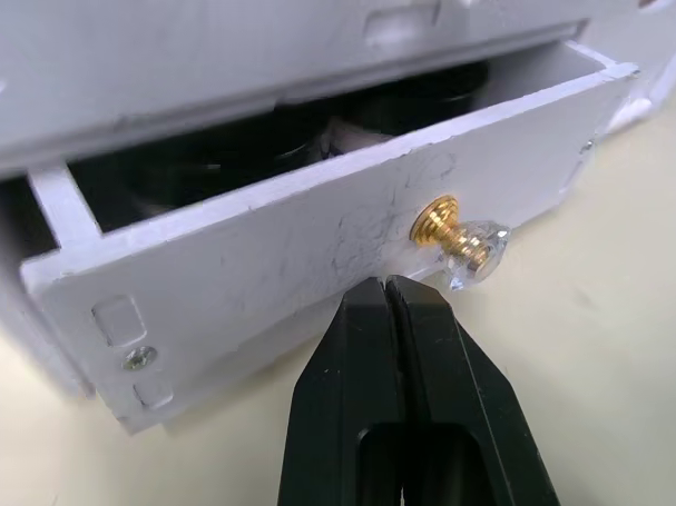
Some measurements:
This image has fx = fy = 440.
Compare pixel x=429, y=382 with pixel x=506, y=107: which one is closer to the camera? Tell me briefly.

Closer: pixel x=429, y=382

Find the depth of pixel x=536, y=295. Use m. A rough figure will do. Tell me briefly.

Its depth is about 0.13 metres.

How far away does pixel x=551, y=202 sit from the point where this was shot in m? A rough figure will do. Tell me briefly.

0.14 metres.

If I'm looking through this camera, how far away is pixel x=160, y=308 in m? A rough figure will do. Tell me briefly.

Estimated at 0.07 metres.

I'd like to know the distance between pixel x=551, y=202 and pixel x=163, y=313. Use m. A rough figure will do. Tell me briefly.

Roughly 0.12 metres.

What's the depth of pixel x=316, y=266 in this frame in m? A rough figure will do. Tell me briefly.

Roughly 0.08 metres.

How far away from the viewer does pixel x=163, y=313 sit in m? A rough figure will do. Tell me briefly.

Approximately 0.07 metres.

